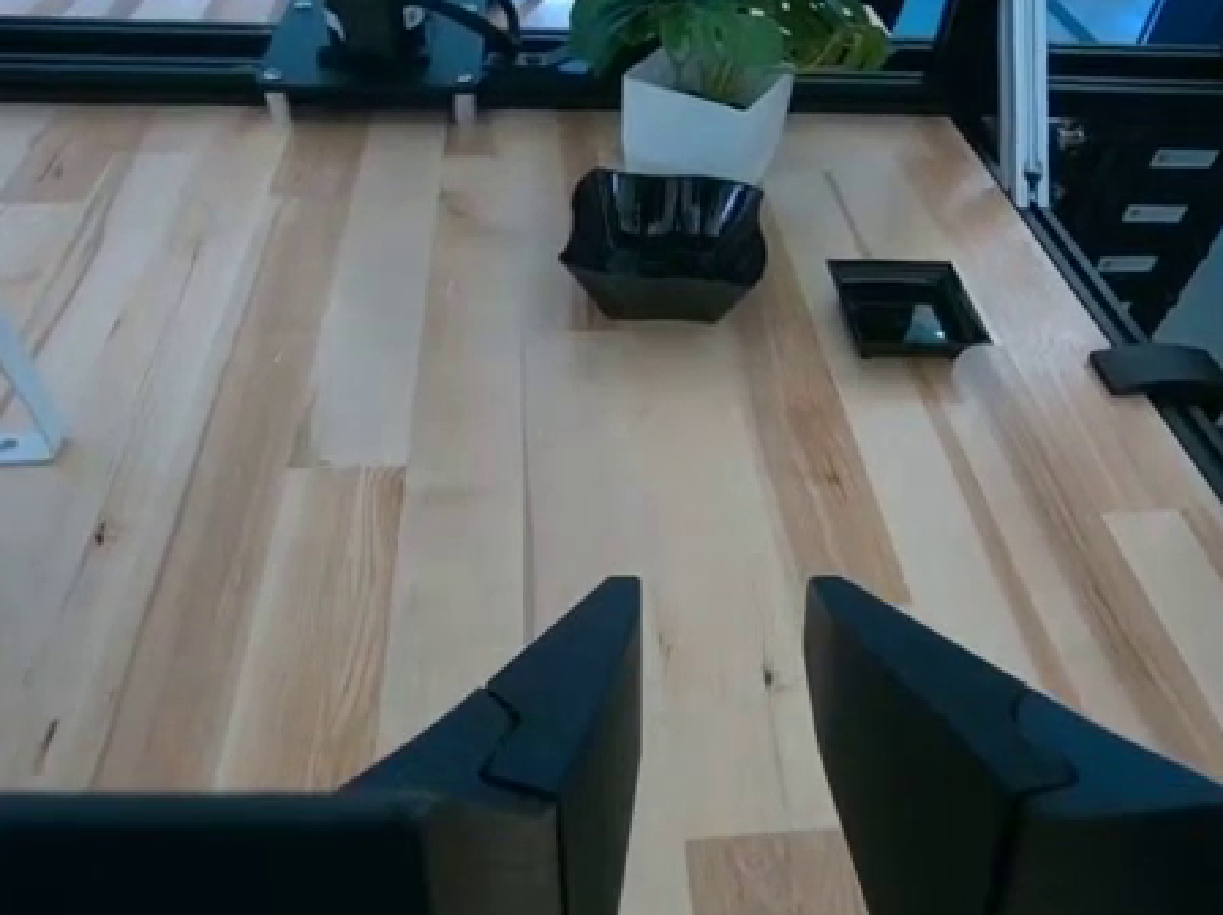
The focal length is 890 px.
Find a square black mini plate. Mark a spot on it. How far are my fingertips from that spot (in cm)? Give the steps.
Where the fingertips would meet: at (730, 623), depth ≈ 11.0 cm
Square black mini plate: at (911, 314), depth ≈ 41.0 cm
Forward = object depth − fingertip depth = 41.0 − 11.0 = 30.0 cm
Right of the fingertips ≈ 11.2 cm
Down from the fingertips ≈ -9.1 cm
Distance = √(forward² + right² + down²) = √(30.0² + 11.2² + (-9.1)²) = 33.3 cm
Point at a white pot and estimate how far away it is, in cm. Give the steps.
Position in the image: (693, 134)
Opposite edges: (622, 107), (780, 133)
Size in the image = √((780 − 622)² + (133 − 107)²) = 160 px
Real size ≈ 8.2 cm
Distance = focal length × real size ÷ size in the image = 890 × 8.2 ÷ 160 = 45.6 cm
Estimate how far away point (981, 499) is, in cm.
34.2
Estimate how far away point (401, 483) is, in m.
0.328
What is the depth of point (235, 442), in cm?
33.7
